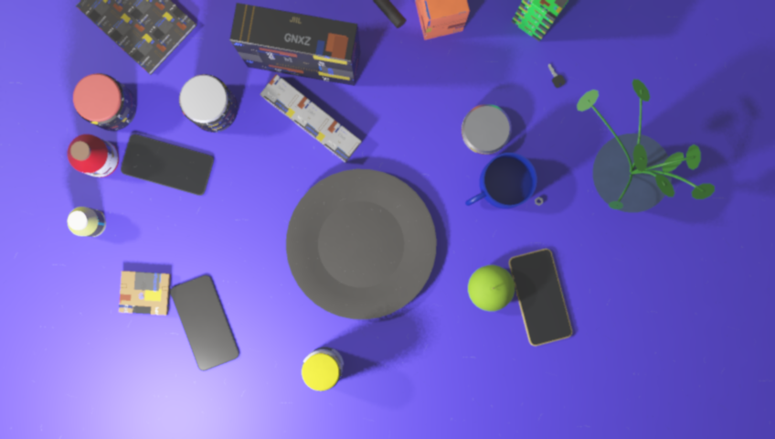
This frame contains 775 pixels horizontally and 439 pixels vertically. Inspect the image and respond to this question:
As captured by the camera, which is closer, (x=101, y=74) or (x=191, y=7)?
(x=101, y=74)

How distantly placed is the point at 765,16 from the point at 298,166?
0.856 meters

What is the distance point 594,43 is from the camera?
2.470 m

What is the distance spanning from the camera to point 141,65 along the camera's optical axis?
2.444m

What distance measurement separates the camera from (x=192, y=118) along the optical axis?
7.584 feet

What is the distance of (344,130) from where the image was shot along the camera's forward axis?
2.423 meters

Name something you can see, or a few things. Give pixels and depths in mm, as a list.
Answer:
- phone (204, 323): 2442 mm
- bottle (86, 221): 2336 mm

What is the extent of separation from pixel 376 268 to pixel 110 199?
18.76 inches

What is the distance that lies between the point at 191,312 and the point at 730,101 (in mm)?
1005

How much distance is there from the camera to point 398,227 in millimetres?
2453

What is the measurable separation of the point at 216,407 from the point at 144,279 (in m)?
0.253

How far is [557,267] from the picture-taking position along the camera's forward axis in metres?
2.456

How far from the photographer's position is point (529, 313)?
244.5cm

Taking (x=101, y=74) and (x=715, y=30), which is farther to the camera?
(x=715, y=30)

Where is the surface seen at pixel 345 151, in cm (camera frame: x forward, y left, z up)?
(242.2, 7.1, 11.6)

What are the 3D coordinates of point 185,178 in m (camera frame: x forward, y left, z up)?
(2.450, 0.349, 0.070)

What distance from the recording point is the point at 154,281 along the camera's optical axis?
2.425 metres
